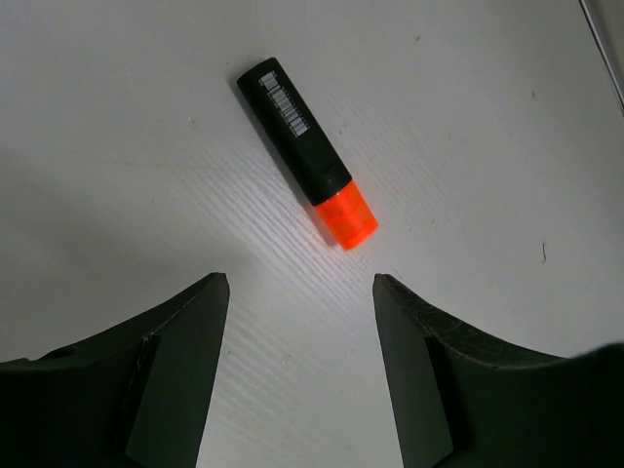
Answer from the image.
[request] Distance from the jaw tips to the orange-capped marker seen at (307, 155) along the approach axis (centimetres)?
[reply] Around 7.2 centimetres forward.
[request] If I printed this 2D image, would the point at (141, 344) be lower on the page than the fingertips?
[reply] Yes.
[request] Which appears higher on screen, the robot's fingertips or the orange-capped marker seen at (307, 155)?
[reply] In the frame, the orange-capped marker seen at (307, 155) appears higher than the robot's fingertips.
